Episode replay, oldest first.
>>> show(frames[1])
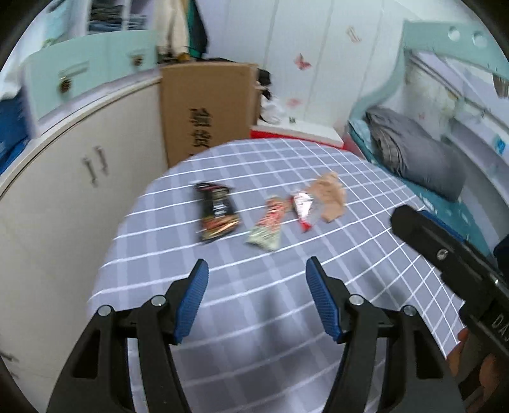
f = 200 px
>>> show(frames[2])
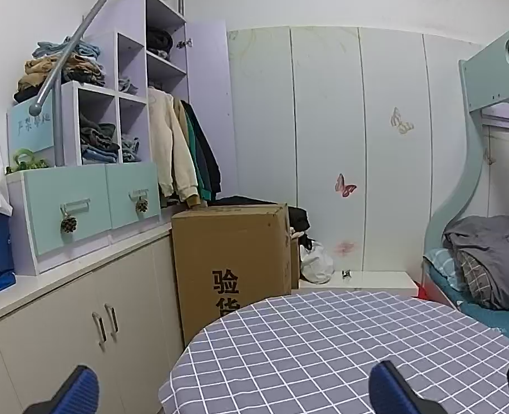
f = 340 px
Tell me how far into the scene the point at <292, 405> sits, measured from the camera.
Depth: 37.5 cm.
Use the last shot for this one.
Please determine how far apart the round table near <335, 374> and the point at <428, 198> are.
I'd say 168.0 cm.
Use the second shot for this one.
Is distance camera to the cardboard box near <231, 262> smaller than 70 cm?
no
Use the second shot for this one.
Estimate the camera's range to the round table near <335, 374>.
Estimated at 44.0 cm.
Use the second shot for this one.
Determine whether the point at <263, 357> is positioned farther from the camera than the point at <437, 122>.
no
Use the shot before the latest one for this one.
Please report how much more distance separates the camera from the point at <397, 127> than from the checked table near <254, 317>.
Approximately 84.9 cm.
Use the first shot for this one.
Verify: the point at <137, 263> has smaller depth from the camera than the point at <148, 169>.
yes
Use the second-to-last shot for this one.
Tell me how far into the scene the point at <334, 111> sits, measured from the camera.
138.1 cm or so.
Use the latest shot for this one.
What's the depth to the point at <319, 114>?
190.5 cm or so.
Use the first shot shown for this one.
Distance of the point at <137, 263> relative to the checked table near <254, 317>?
It's about 13.1 cm.
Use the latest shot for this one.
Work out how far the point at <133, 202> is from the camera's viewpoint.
Looks like 129.7 cm.
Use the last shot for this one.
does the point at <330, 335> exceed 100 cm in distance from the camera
no
